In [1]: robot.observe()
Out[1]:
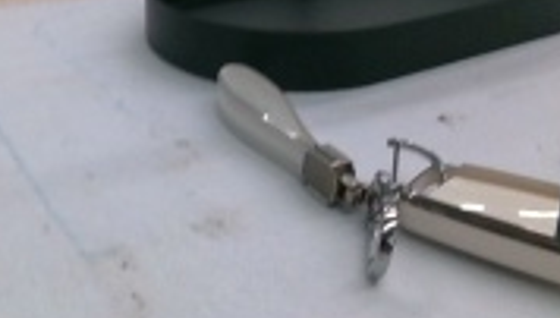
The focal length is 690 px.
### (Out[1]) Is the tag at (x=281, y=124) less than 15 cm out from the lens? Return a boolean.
false

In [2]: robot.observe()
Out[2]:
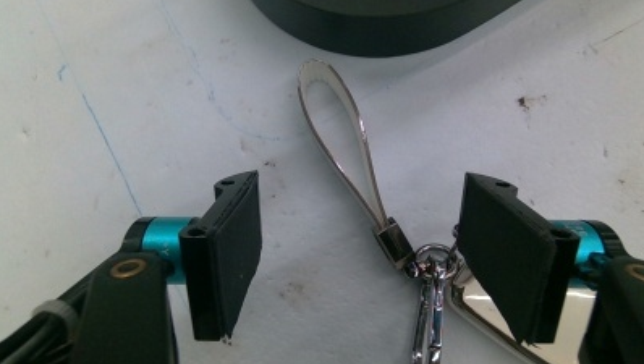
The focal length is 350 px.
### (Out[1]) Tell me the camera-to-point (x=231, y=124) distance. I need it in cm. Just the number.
28.2

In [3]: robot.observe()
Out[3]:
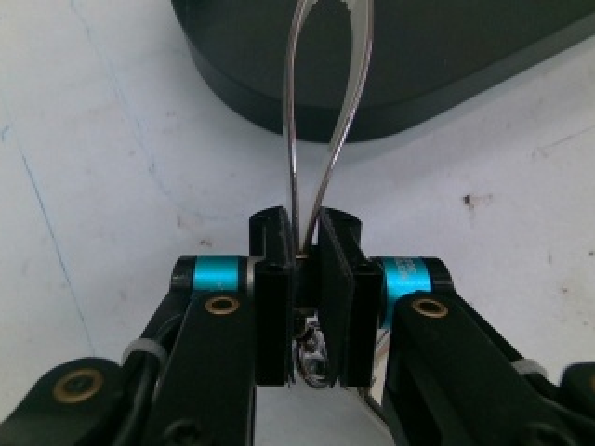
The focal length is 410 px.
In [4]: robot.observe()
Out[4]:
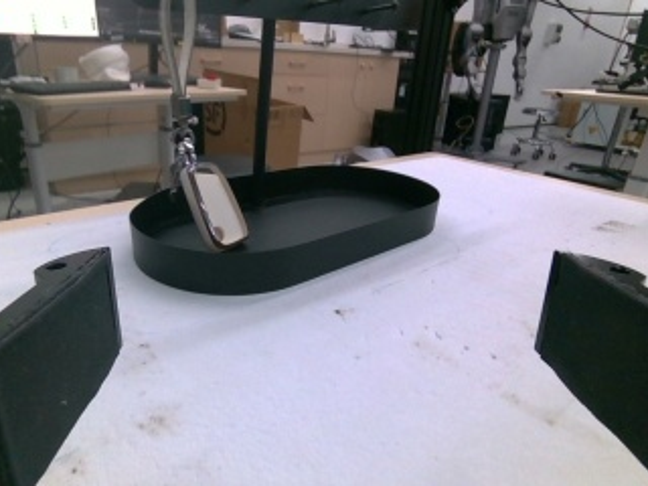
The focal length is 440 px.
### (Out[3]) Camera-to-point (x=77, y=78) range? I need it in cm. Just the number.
19.3

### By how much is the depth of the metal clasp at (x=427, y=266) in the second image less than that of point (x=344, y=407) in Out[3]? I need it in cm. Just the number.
2.3

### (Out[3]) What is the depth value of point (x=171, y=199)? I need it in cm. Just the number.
17.7

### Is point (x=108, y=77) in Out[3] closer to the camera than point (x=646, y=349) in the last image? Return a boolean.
false

